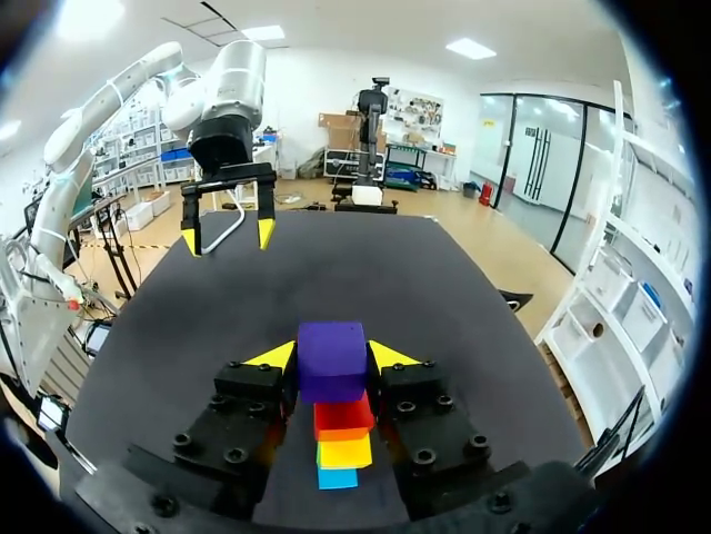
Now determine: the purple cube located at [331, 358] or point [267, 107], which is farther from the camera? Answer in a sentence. Point [267, 107] is further away.
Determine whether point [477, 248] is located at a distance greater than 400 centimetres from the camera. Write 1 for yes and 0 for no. 0
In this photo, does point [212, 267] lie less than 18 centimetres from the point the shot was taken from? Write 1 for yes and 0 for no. 0
